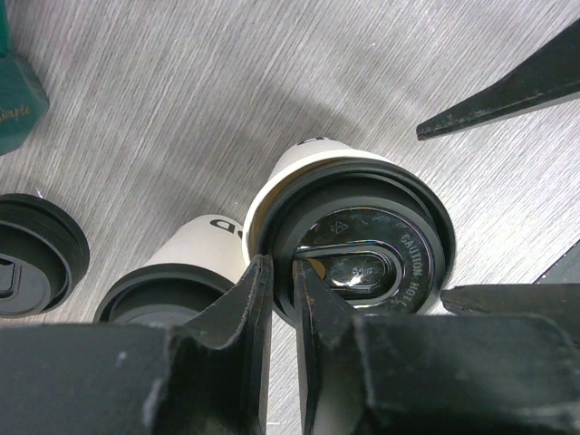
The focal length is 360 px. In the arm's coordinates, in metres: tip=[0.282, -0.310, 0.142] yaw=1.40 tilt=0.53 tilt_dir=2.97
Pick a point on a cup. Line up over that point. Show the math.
Cup: pixel (337, 207)
Where the gripper would land: (282, 262)
Gap right in the image ≈ 0.021 m
Gap up in the image ≈ 0.027 m
Image right, in the arm's axes = (cos(yaw), sin(yaw)) = (cos(1.40), sin(1.40)) = (0.170, 0.985)
Image up, in the arm's axes = (-sin(yaw), cos(yaw)) = (-0.985, 0.170)
Move = gap right * image right + gap up * image up = 0.021 * (0.170, 0.985) + 0.027 * (-0.985, 0.170) = (-0.023, 0.025) m
New position = tip + move = (0.282, -0.310) + (-0.023, 0.025) = (0.259, -0.285) m
Distance to move = sqrt((-0.023)^2 + 0.025^2) = 0.034 m
Lined up to begin with (within 0.02 m)? 0.034 >= 0.02, so no
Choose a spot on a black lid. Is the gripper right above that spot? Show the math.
Black lid: pixel (45, 256)
Where the gripper would land: (282, 262)
Gap right in the image ≈ -0.166 m
Gap up in the image ≈ -0.040 m
Image right, in the arm's axes = (cos(yaw), sin(yaw)) = (cos(1.40), sin(1.40)) = (0.170, 0.985)
Image up, in the arm's axes = (-sin(yaw), cos(yaw)) = (-0.985, 0.170)
Move = gap right * image right + gap up * image up = -0.166 * (0.170, 0.985) + (-0.040) * (-0.985, 0.170) = (0.011, -0.170) m
New position = tip + move = (0.282, -0.310) + (0.011, -0.170) = (0.293, -0.480) m
Distance to move = sqrt(0.011^2 + (-0.170)^2) = 0.170 m
Lined up (within 0.02 m)? 0.170 >= 0.02, so no
